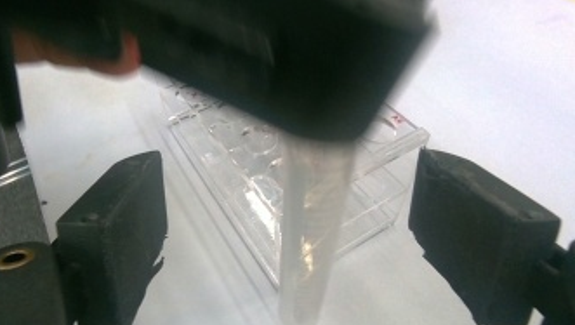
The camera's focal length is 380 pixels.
Input: Who's closer to the camera, the surface at column 431, row 270 or the surface at column 478, row 4?
Output: the surface at column 431, row 270
Input: Which one is more in the foreground, the surface at column 530, row 40 or the surface at column 51, row 129?
Output: the surface at column 51, row 129
Input: 50cm — is the surface at column 482, row 91 closer than that to the camera? True or false?
Output: true
Input: camera to the surface at column 407, row 249 distance pls
Output: 21.2cm
